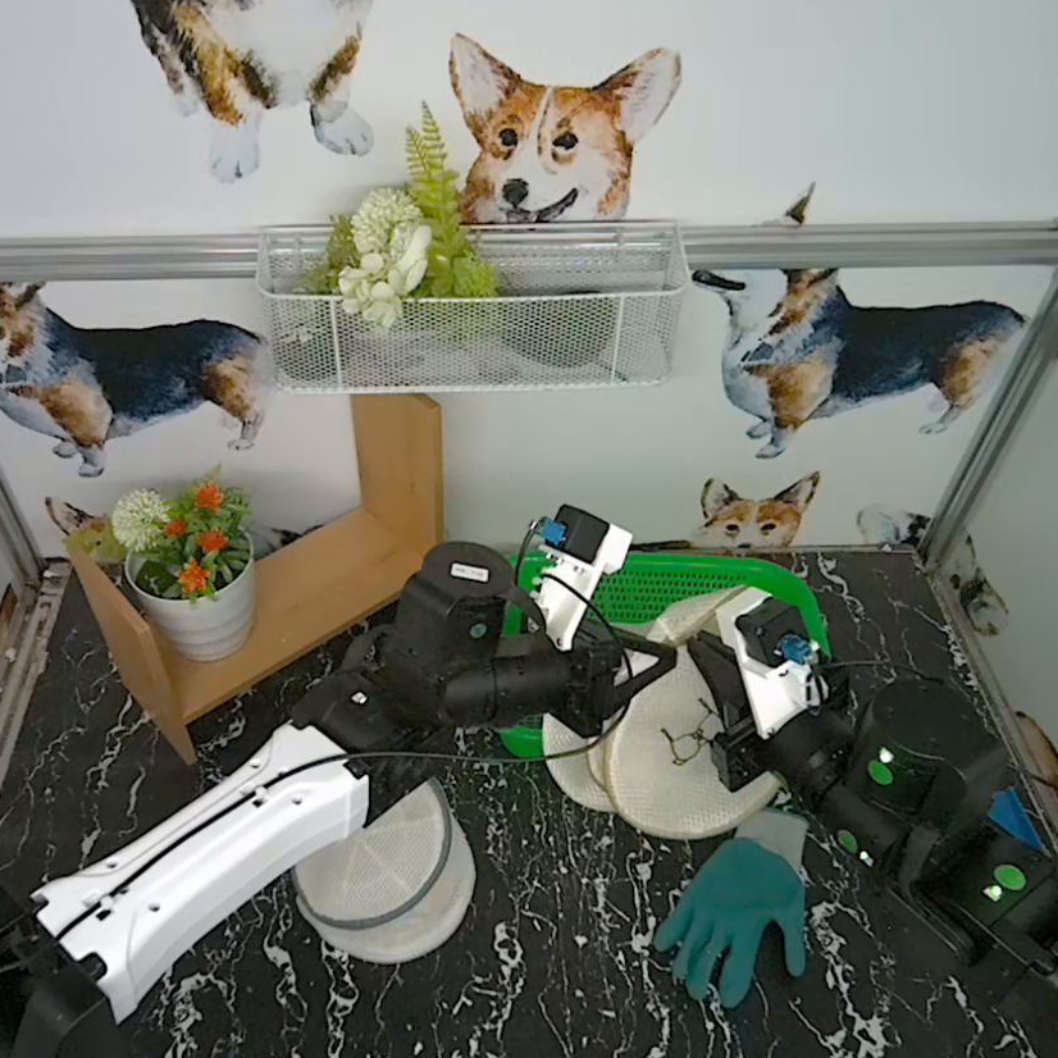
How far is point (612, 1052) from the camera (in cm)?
85.0
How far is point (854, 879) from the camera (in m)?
0.96
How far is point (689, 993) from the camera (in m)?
0.87
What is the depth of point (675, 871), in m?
0.96
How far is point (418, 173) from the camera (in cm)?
77.3
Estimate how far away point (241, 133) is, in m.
0.87
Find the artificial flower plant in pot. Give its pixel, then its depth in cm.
(188, 556), 94.2 cm
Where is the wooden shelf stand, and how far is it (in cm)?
(401, 475), 106.0 cm
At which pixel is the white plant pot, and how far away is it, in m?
(215, 626), 0.991 m
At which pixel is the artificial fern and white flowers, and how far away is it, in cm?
(395, 247), 80.4 cm
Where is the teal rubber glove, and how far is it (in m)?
(751, 883), 0.952 m
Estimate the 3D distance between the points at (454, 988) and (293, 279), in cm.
69.7
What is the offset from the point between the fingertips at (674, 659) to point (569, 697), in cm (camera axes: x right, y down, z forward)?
-8.4, 2.5, -5.6
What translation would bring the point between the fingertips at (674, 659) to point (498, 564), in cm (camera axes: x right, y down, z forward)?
-13.5, -6.1, -11.3
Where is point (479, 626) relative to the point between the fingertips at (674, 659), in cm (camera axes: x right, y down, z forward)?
-14.7, -2.2, -12.7
